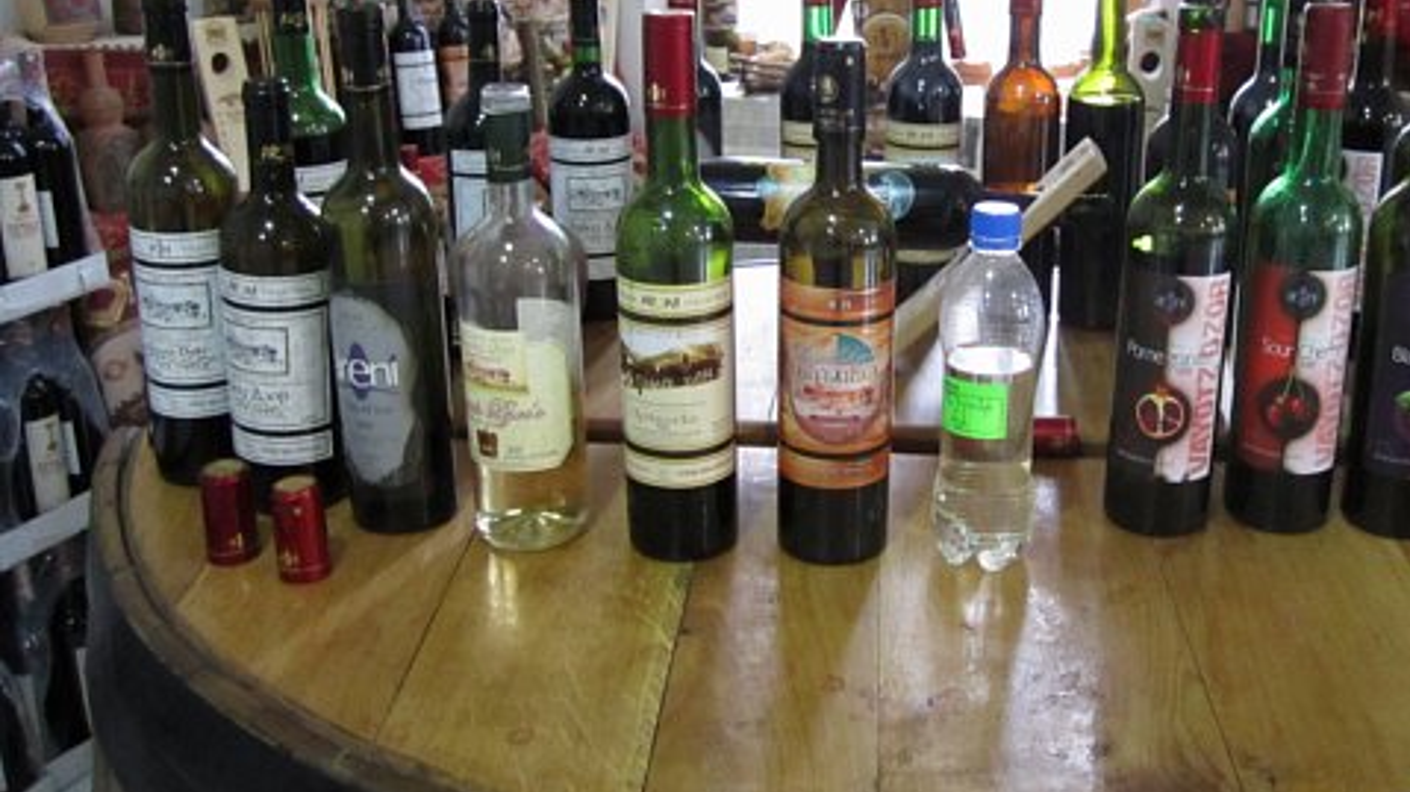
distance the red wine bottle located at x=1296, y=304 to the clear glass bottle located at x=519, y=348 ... 17.4 inches
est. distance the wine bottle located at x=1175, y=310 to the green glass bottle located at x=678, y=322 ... 11.0 inches
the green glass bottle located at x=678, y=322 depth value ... 45.2 inches
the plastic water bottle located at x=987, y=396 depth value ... 47.4 inches
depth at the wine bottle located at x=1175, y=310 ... 46.8 inches
